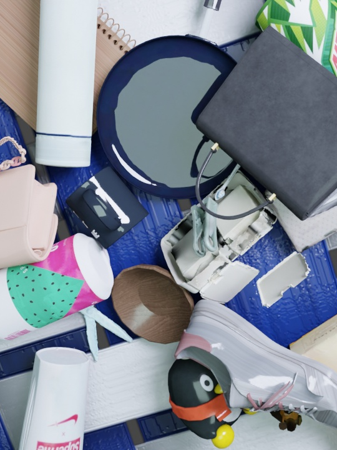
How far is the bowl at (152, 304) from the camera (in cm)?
73.8
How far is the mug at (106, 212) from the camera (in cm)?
70.0
